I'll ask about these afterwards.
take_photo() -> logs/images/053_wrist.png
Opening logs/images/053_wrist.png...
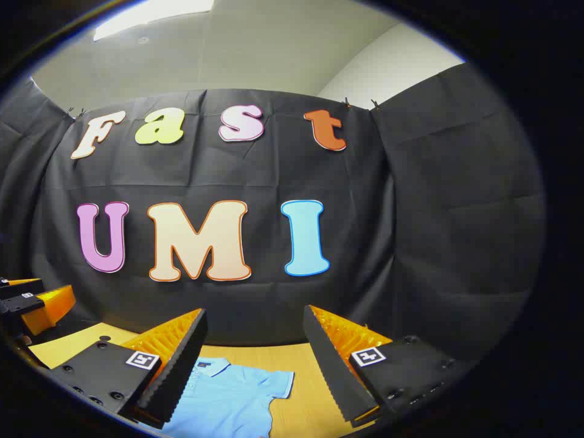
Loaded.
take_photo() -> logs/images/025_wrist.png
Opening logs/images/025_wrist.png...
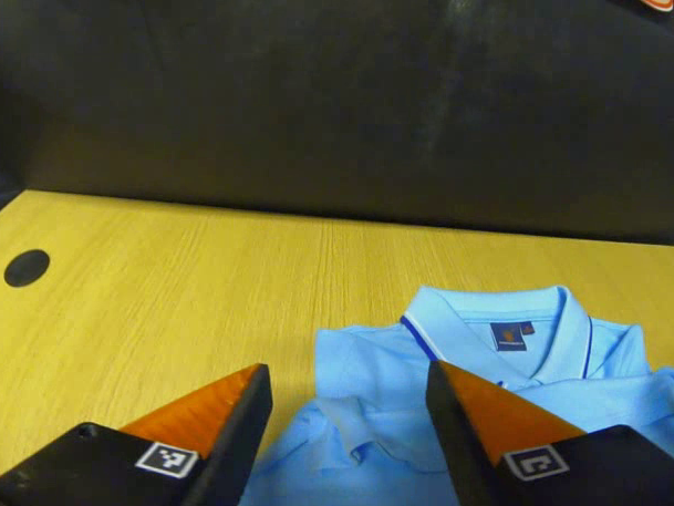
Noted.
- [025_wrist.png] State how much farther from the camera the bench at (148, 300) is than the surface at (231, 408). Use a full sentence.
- The depth of the bench at (148, 300) exceeds that of the surface at (231, 408) by 13 centimetres.
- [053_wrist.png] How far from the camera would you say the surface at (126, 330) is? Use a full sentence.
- The depth of the surface at (126, 330) is 44 centimetres.
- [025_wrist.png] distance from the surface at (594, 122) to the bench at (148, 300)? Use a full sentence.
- distance from the surface at (594, 122) to the bench at (148, 300) is roughly 41 centimetres
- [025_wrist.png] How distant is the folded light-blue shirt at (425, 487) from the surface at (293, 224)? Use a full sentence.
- The estimated distance from the folded light-blue shirt at (425, 487) to the surface at (293, 224) is 26 centimetres.
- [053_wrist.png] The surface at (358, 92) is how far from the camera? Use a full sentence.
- Seen from the camera, the surface at (358, 92) lies at a depth of 137 centimetres.
